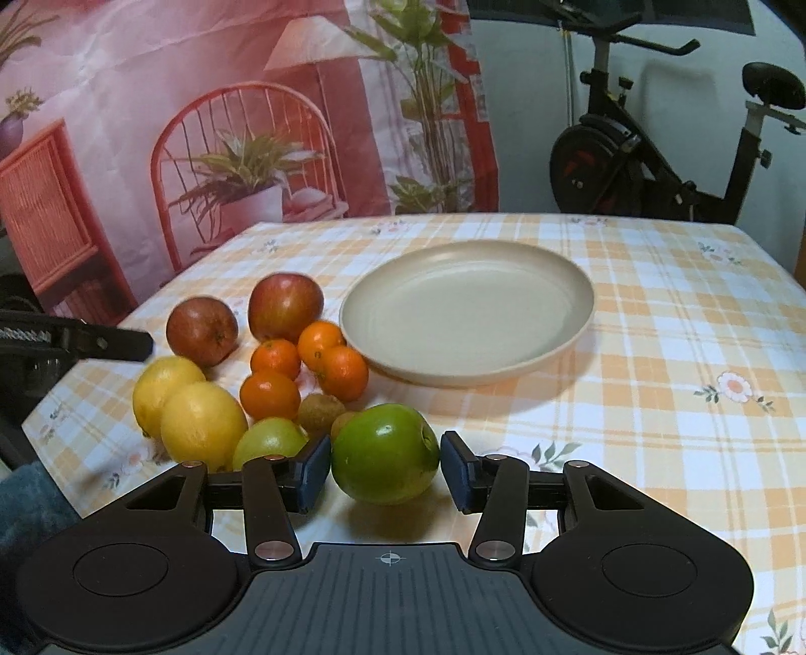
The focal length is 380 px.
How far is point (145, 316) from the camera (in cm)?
45.6
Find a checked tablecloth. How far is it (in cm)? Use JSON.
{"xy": [655, 323], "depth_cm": 23.6}
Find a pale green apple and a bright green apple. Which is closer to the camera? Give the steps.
Pale green apple: pixel (267, 441), depth: about 17.5 cm
Bright green apple: pixel (386, 454), depth: about 12.8 cm
Compare the depths: 12.8 < 17.5
Answer: bright green apple
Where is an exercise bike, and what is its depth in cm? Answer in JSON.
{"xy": [651, 150], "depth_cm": 82.8}
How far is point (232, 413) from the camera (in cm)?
20.5
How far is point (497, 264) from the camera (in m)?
0.333
